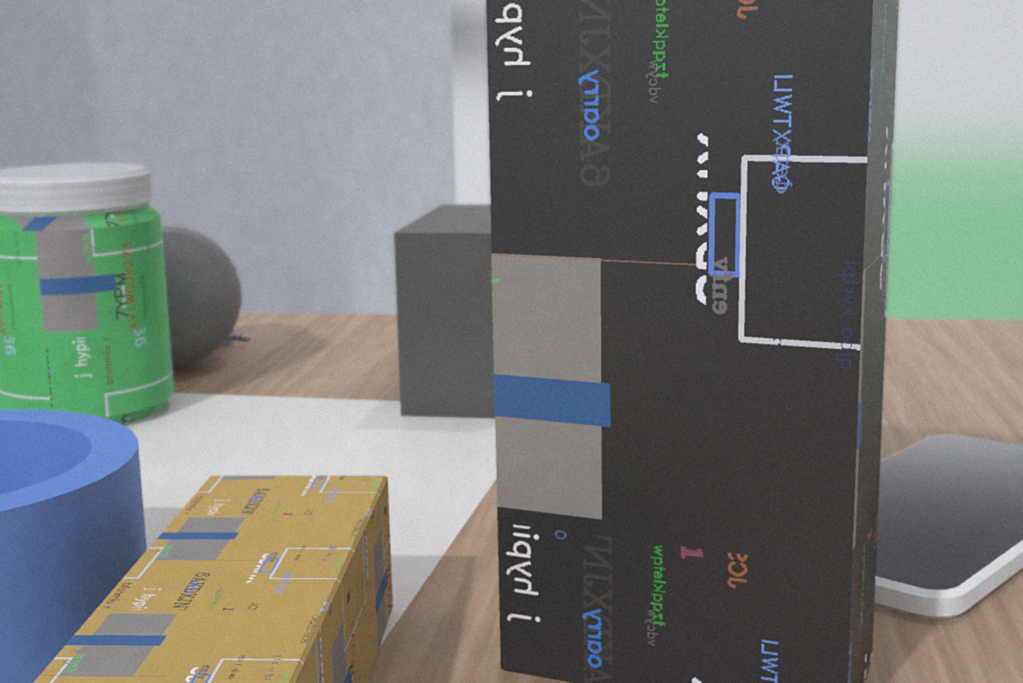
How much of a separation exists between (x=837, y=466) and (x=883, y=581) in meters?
0.088

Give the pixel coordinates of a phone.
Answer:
(948, 524)

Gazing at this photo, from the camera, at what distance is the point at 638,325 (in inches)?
11.86

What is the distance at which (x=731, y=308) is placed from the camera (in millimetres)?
292

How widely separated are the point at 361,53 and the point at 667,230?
16.393 feet

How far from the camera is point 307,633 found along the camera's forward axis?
0.874 feet

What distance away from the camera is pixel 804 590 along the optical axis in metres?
0.299

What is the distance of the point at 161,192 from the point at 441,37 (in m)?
1.702

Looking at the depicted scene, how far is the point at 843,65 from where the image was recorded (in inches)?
10.74

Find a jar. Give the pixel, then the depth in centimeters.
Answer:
(82, 292), 53.2 centimeters

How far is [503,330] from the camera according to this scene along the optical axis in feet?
1.031

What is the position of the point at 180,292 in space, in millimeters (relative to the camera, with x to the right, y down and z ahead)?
(-150, -22, 620)

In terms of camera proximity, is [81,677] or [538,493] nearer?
[81,677]

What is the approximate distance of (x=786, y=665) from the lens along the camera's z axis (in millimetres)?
304

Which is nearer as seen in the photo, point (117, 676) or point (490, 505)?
point (117, 676)

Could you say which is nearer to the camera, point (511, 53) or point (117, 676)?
point (117, 676)

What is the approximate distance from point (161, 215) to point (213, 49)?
58.3 cm

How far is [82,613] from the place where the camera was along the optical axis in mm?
329

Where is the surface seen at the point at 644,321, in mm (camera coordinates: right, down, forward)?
(29, -4, 301)
